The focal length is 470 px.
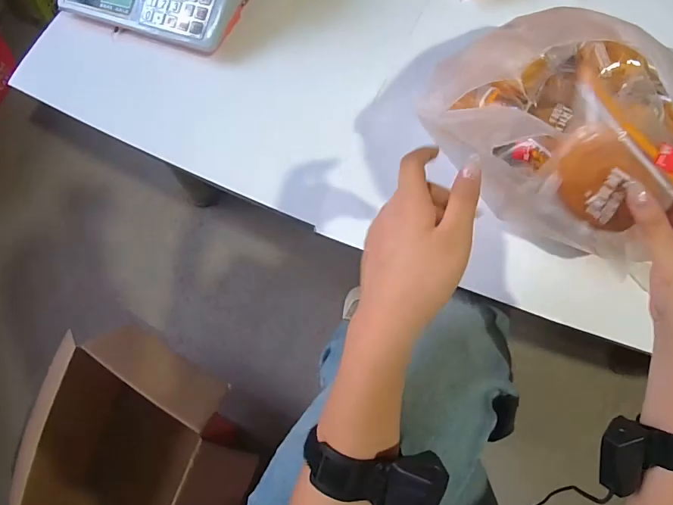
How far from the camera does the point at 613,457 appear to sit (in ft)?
0.909

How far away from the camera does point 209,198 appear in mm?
992

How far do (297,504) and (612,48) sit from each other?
0.495m

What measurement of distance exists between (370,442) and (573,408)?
2.174 feet

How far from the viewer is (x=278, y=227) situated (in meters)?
0.981

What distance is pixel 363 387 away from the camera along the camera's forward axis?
286mm

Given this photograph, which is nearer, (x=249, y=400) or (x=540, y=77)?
(x=540, y=77)

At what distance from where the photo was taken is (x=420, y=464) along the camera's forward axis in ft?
0.907

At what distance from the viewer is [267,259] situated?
0.955 m

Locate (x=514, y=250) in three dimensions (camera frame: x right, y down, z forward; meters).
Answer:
(0.195, 0.000, 0.487)

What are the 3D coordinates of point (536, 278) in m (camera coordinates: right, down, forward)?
(0.219, 0.032, 0.484)

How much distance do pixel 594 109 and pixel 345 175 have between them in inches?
11.86

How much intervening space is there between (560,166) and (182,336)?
0.800 metres

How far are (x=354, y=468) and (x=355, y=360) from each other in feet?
0.244

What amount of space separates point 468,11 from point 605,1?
26.6cm

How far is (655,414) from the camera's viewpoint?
0.900ft

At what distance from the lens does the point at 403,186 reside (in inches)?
12.08

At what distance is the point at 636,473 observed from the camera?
0.911 ft

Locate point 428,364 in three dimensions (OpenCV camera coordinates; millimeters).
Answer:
(67, 86, 343)
